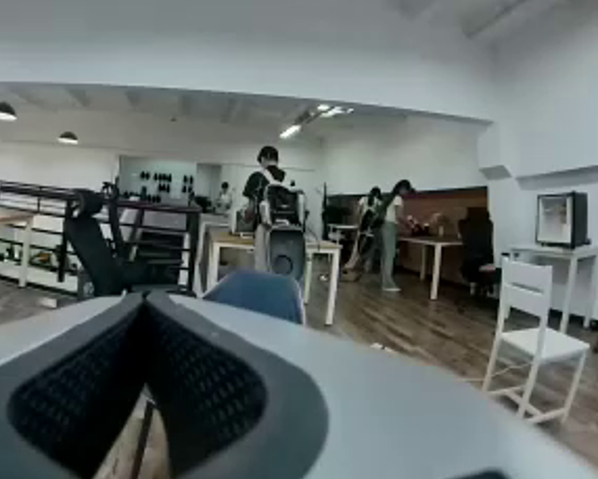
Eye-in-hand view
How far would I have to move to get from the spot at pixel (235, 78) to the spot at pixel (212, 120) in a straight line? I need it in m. The distance is about 3.05 m.
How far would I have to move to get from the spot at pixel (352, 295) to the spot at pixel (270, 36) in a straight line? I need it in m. The distance is about 3.25 m.
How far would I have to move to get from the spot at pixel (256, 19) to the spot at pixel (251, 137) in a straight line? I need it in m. The distance is about 3.24 m.
